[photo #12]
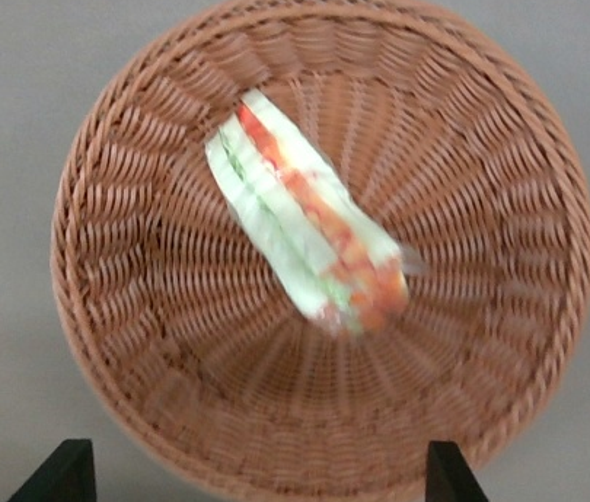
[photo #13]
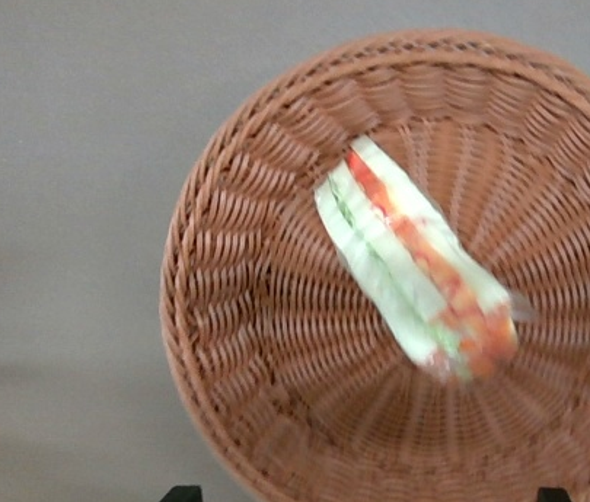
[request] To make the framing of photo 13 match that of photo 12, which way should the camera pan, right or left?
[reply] Right
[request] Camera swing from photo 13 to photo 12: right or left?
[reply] Right
